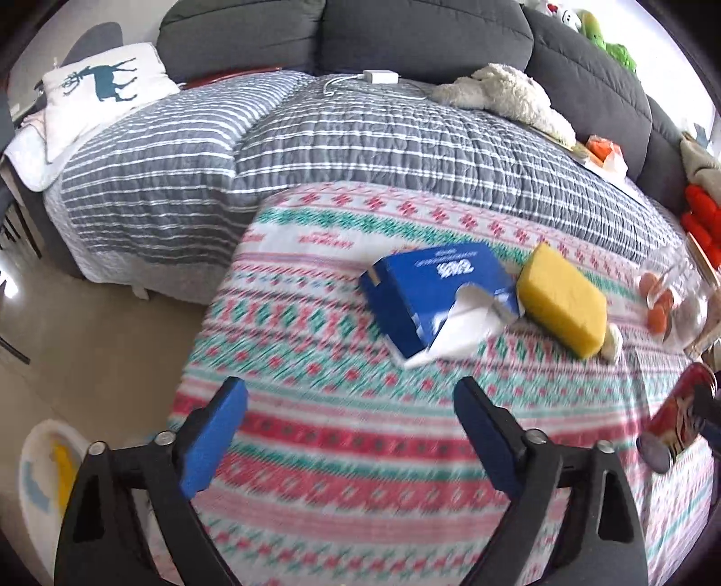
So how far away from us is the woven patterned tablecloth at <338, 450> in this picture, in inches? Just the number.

5.0

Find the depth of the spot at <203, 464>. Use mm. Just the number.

64

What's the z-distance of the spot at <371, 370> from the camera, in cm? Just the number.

15.3

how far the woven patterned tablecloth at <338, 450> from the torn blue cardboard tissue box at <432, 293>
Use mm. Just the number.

106

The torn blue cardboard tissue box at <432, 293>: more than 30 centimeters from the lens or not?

No.

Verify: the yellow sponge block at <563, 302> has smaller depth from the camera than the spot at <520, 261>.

Yes.

